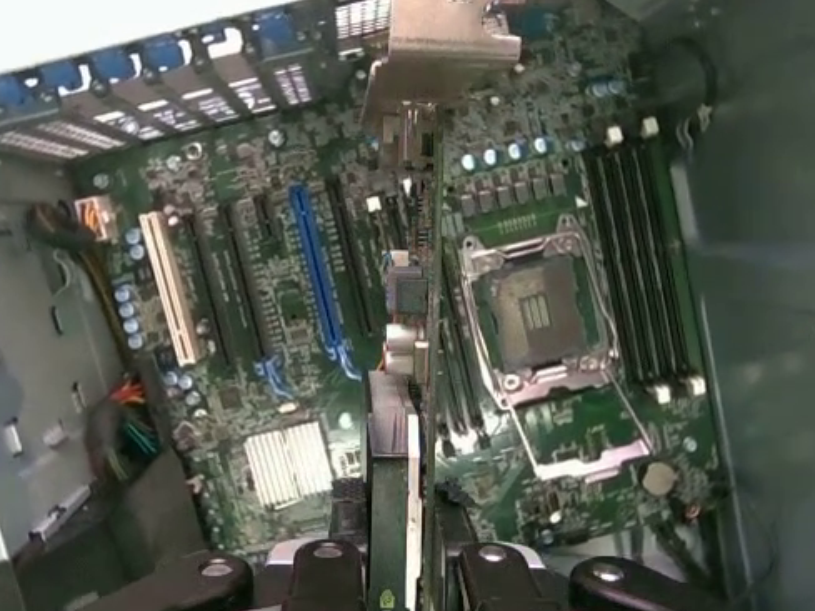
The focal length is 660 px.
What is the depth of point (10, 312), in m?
0.279
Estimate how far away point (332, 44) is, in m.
0.321
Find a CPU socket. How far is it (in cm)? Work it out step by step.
Position in the image: (537, 315)
Endpoints: (519, 241), (556, 390)
Span in pixels = sqrt((556 - 519)^2 + (390 - 241)^2) = 154 px
Physical span ≈ 8.7 cm
Depth = focal length * physical span / span in pixels = 660 * 8.7 / 154 = 37.3 cm
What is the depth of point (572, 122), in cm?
36.7
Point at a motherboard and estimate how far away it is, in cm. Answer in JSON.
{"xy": [252, 235], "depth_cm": 37.0}
